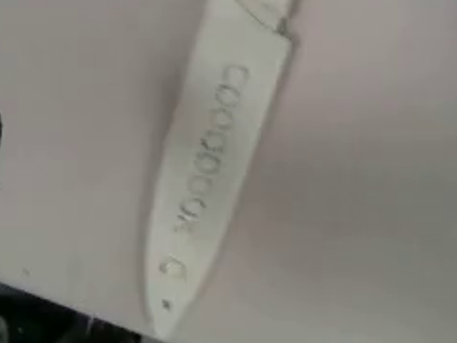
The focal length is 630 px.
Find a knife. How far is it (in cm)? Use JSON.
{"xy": [240, 50], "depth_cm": 16.8}
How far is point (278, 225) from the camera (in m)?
0.175
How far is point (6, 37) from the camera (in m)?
0.176
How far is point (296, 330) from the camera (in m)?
0.180
